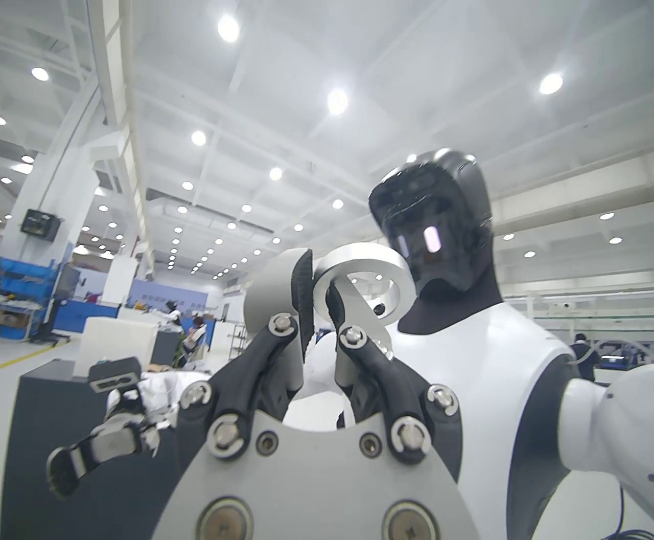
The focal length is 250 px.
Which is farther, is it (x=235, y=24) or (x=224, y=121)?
(x=224, y=121)

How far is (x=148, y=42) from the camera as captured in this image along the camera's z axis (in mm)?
3777

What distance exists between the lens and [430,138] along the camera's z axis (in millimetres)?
4953

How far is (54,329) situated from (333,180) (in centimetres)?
710.6

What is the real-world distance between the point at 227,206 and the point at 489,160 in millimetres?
6994

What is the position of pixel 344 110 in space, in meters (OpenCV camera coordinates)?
(0.486, -3.111, 4.594)

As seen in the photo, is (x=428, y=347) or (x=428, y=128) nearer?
(x=428, y=347)

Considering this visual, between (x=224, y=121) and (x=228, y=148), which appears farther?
(x=228, y=148)

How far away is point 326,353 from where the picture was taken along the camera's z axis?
534mm

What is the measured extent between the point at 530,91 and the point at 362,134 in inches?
116.96

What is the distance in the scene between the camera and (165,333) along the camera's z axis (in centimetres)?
313.3

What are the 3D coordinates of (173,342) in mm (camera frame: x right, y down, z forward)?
(-1939, 922, 3201)

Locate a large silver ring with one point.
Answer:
(357, 257)

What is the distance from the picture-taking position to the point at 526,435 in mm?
218

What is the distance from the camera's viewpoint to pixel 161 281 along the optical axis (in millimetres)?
7591

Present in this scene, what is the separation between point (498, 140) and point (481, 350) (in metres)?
6.268

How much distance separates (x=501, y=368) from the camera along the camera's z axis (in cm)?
25.8

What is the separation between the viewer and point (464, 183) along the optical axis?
32.9 centimetres
